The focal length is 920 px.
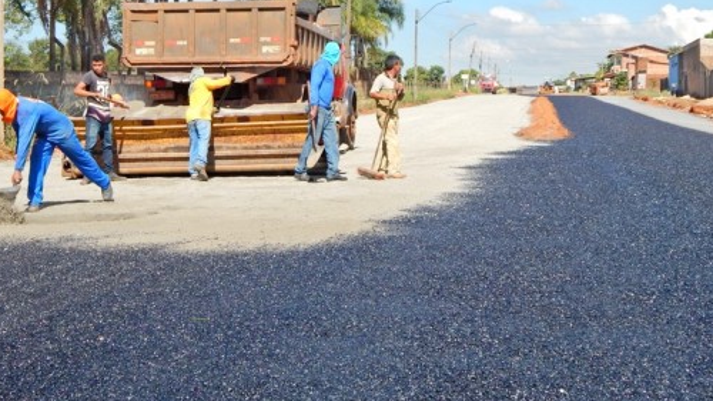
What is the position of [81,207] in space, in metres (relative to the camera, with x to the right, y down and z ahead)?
(-2.78, 0.07, 9.25)

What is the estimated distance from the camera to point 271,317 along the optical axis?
5.02m

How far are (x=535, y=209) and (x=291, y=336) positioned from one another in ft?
15.7

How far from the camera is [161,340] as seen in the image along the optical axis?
4.61 metres

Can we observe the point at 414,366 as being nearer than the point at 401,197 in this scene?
Yes

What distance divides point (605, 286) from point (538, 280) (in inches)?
16.0

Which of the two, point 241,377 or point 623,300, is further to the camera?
point 623,300

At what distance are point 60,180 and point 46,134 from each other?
12.1 ft

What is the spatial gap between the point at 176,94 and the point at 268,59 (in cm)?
159

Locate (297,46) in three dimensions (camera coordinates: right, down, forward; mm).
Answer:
(-885, -2301, 13626)

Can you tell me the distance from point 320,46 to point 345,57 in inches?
113

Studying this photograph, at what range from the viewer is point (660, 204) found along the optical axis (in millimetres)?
9359

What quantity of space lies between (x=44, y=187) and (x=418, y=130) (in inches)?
569

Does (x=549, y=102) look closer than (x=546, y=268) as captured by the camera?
No

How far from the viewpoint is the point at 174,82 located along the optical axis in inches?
534

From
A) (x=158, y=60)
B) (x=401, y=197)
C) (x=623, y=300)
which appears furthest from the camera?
(x=158, y=60)

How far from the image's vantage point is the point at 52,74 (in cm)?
2359

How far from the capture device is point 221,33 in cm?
1345

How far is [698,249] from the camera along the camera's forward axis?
23.1 ft

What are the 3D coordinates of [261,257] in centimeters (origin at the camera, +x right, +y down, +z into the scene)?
(-68, 41, 664)

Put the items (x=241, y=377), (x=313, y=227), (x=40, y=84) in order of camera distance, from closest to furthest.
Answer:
(x=241, y=377)
(x=313, y=227)
(x=40, y=84)

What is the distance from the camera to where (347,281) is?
19.3 feet

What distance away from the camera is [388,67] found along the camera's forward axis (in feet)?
38.7
